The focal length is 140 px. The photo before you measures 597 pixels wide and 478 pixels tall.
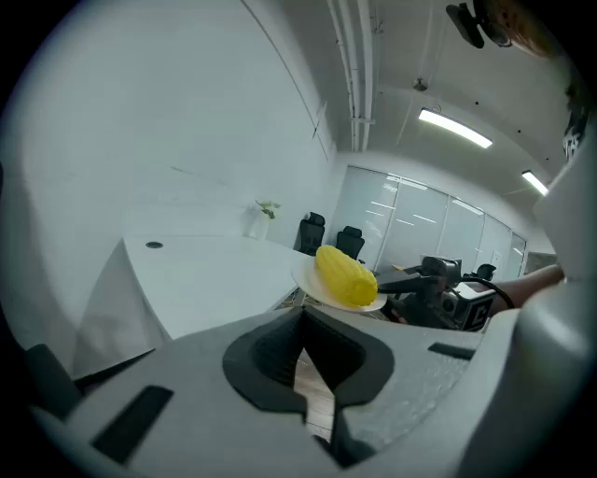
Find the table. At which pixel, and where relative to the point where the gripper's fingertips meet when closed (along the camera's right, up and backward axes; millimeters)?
(215,272), offset (-290, -58, -318)

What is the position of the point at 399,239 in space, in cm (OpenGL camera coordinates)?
(193.6, -0.5, -240.2)

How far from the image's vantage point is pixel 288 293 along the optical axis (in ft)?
1.490

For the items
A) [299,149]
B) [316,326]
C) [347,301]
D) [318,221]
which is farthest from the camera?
[318,221]

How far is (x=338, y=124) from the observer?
7.113ft

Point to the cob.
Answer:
(345, 275)

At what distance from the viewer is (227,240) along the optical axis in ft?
2.552

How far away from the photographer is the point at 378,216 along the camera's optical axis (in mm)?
2532

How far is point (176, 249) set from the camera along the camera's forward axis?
1.471 ft

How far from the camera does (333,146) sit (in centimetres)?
231.2

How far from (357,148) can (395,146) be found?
2.733 feet

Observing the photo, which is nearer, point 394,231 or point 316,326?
point 316,326

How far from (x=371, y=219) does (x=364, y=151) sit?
1.448m

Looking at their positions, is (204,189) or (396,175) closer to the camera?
(204,189)

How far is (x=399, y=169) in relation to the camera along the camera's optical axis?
2.308 metres

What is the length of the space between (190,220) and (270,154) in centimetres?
75.9

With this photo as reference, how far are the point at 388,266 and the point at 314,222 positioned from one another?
173.5 cm

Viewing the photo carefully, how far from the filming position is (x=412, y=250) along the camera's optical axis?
7.597 ft

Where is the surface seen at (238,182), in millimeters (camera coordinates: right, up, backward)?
(-389, 360, -819)
